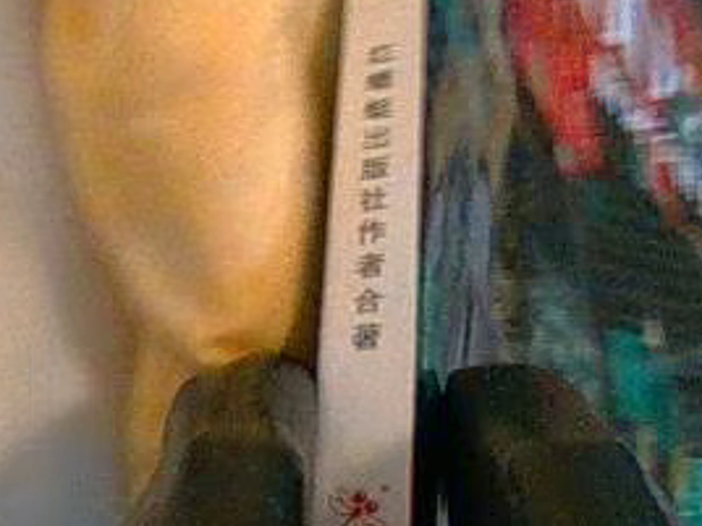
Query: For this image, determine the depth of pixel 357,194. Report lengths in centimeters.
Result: About 10.5 cm.
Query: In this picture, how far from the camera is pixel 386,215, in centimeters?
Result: About 10.4 cm.
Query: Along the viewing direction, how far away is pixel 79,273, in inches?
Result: About 4.3 in.
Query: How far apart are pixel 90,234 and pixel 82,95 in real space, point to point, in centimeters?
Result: About 1.4 cm.
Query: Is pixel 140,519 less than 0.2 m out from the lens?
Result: Yes.
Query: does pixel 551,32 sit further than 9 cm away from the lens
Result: Yes.
